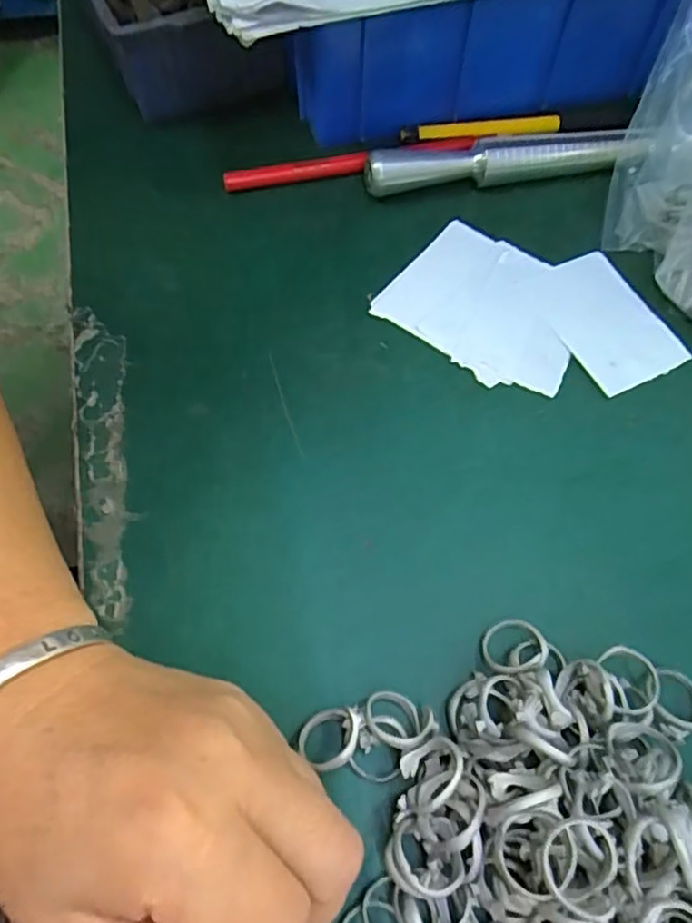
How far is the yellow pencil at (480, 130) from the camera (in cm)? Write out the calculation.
Opposite edges: (400, 136), (560, 123)
Actual size across the view ≈ 9.0 cm
Size in the image = sqrt((560 - 400)^2 + (136 - 123)^2) = 161 px
Focal length ≈ 630 px
Distance = focal length * actual size / size in the image = 630 * 9.0 / 161 = 35.2 cm
